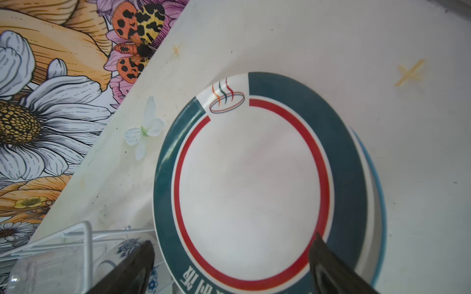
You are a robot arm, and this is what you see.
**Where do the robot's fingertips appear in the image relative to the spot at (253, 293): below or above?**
Above

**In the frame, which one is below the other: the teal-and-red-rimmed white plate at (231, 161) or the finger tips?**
The finger tips

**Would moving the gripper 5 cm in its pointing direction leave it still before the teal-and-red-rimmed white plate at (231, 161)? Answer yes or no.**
Yes

